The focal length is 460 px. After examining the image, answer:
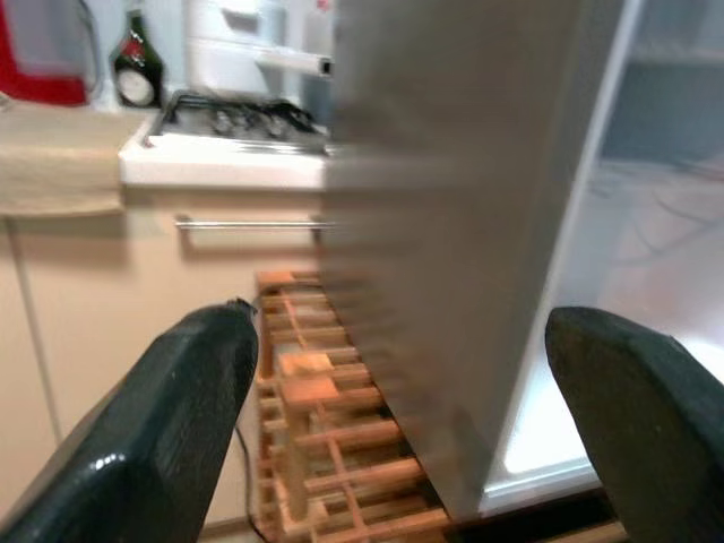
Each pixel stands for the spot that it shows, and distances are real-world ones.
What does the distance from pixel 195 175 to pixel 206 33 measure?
0.370 metres

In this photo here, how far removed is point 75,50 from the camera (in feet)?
2.690

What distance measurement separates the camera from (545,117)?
224 millimetres

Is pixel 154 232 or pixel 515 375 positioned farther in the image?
pixel 154 232

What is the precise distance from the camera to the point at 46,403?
25.70 inches

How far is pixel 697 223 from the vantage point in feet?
1.663

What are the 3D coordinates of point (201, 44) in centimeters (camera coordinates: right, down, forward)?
(-29.1, -39.8, 79.4)

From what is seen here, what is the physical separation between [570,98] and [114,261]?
57.3cm

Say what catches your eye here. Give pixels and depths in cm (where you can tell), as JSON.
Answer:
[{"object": "dark bottle", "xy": [137, 70], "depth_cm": 87.3}, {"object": "black cable", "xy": [242, 442]}, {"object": "gas stove", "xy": [243, 113], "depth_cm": 76.3}]

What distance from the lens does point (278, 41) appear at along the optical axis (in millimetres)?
823

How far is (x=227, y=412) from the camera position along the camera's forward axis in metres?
0.084

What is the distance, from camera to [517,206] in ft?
0.812

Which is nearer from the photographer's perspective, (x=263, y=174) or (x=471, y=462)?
(x=471, y=462)

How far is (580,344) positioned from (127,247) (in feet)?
2.019

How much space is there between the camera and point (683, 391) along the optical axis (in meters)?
0.064

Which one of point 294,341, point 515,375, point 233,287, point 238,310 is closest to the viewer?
point 238,310

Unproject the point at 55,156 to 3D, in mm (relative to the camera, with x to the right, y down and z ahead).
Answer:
(-348, -130, 506)

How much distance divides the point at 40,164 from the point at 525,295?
52.9cm
